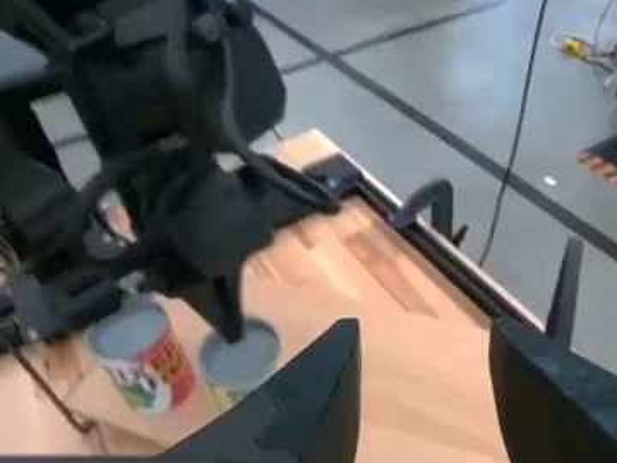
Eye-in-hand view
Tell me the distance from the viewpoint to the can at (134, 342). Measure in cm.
44.6 cm

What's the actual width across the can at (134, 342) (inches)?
2.4 in

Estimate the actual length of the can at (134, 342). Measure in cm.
9.4 cm

